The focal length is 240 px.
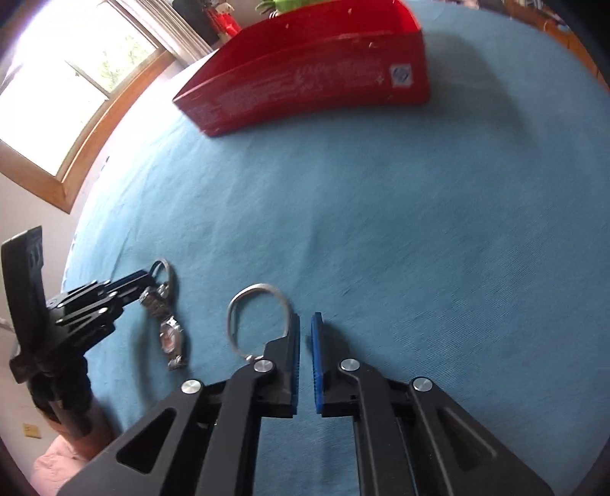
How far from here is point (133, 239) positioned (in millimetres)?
233

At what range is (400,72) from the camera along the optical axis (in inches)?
4.65

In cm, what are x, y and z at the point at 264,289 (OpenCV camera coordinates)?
(-2.5, 1.8, 14.4)

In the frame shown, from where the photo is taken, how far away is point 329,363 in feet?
0.271

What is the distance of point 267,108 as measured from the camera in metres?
0.182

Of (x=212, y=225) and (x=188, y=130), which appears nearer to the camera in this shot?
(x=212, y=225)

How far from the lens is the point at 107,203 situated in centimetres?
34.2

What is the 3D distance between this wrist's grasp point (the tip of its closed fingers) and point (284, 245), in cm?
5.1

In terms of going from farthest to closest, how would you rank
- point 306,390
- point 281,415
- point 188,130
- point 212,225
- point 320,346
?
point 188,130 → point 212,225 → point 306,390 → point 320,346 → point 281,415

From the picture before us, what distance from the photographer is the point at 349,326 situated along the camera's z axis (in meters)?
0.119

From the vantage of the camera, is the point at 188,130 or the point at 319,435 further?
the point at 188,130

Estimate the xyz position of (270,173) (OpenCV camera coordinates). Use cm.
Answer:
(-2.6, -6.8, 17.1)

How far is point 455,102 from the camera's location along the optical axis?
0.424ft

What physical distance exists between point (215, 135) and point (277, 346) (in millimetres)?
240

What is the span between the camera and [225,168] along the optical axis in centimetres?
19.7

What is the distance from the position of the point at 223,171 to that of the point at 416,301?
18.9cm

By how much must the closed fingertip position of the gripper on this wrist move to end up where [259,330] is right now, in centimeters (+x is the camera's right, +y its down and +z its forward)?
(-2.9, 0.6, 0.8)

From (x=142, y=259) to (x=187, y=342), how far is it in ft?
0.393

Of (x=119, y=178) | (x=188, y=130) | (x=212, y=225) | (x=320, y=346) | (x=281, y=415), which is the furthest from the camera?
(x=119, y=178)

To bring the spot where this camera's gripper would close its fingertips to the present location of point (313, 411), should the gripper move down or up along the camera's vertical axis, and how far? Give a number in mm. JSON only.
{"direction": "down", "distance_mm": 46}

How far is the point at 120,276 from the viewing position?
0.228 meters

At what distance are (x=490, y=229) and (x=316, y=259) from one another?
0.106 m

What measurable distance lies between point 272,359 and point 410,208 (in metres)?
0.108

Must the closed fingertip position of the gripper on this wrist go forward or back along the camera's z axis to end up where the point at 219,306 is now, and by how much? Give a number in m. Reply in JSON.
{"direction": "forward", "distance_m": 0.025}

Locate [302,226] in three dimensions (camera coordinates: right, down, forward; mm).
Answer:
(-1, -22, 146)

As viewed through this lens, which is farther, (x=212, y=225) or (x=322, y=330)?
(x=212, y=225)

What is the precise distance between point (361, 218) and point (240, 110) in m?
0.163
